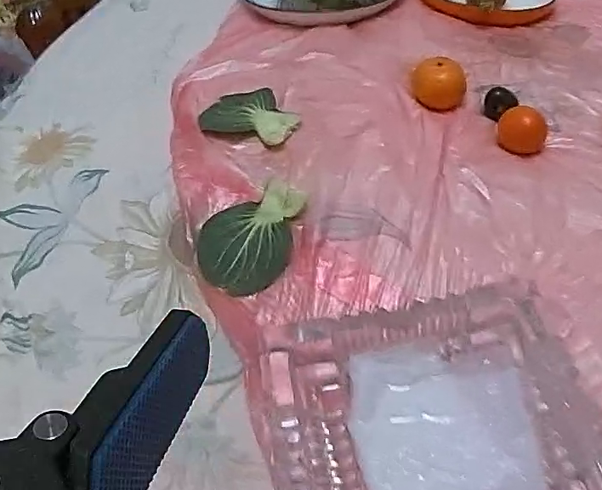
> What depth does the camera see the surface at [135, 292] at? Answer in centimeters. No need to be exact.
Roughly 31 centimeters from the viewpoint.
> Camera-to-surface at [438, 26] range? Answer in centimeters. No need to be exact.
I'd estimate 48 centimeters.
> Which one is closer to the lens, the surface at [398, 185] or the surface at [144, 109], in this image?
The surface at [398, 185], by the look of it.
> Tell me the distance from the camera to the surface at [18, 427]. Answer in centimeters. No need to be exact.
Estimated at 25 centimeters.
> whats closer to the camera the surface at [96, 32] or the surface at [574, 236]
The surface at [574, 236].
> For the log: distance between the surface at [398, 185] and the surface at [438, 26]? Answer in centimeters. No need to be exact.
It comes to 24 centimeters.
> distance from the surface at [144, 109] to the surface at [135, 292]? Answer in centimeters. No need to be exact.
Estimated: 19 centimeters.
